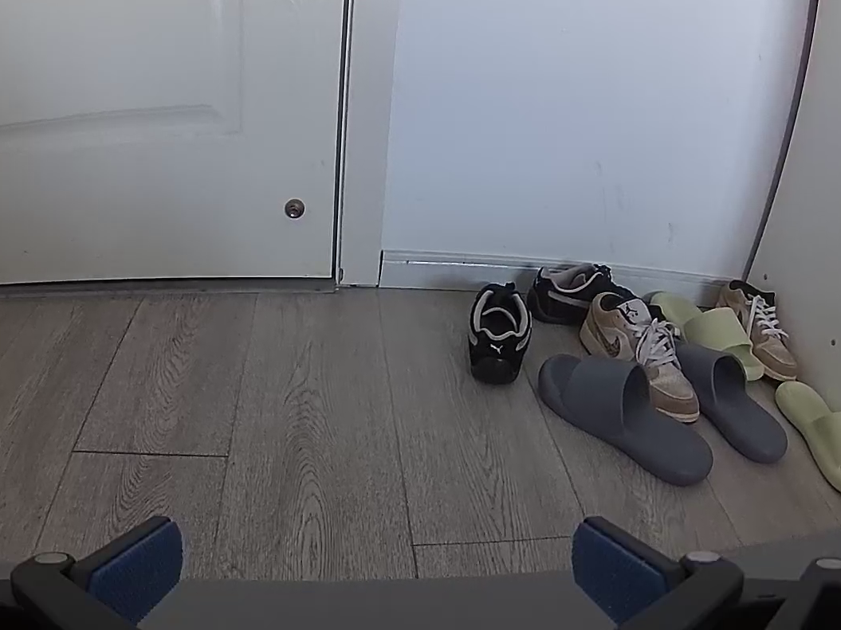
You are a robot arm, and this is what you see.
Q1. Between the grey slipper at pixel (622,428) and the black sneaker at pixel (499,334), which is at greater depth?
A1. The black sneaker is the more distant one.

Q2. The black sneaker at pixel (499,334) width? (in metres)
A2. I'd put it at 0.061 metres.

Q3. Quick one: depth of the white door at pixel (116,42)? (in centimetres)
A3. 50.0 centimetres from the camera.

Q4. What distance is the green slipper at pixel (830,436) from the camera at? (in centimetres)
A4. It's 48.2 centimetres away.

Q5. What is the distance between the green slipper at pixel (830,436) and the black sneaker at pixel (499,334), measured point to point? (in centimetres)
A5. Estimated: 37.0 centimetres.

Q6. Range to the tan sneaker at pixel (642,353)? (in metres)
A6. Maybe 0.533 metres.

